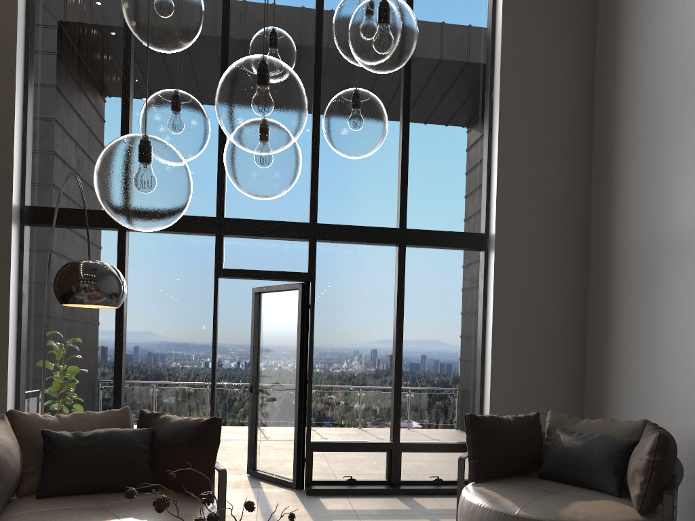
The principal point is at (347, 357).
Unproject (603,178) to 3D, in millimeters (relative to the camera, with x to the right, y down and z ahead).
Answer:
(2390, -1676, 5557)

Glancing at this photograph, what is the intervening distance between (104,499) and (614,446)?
330 centimetres

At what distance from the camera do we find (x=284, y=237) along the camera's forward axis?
5.51 metres

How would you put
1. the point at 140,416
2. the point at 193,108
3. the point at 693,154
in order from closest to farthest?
the point at 193,108
the point at 140,416
the point at 693,154

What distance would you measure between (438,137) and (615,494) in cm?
370

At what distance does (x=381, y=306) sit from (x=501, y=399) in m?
1.45

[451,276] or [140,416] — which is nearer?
[140,416]

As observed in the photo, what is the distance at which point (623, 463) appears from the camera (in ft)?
13.1

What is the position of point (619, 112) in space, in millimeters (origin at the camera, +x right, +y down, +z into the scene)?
(2437, -2191, 5327)

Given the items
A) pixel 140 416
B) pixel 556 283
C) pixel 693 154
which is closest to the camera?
pixel 140 416

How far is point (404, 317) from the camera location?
5.79 metres

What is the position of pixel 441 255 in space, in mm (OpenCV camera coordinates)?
(923, -1000, 5835)

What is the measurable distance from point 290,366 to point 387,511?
67.3 inches

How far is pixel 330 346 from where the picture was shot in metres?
5.69

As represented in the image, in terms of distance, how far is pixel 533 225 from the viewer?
568 centimetres

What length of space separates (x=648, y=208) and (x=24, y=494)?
5.01 meters

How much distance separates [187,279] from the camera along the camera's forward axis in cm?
550

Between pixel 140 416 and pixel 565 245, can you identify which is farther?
pixel 565 245

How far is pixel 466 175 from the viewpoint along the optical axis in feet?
19.2

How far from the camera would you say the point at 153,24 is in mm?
1706

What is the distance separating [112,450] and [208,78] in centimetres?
368

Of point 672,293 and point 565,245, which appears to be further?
point 565,245

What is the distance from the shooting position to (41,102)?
17.4 ft
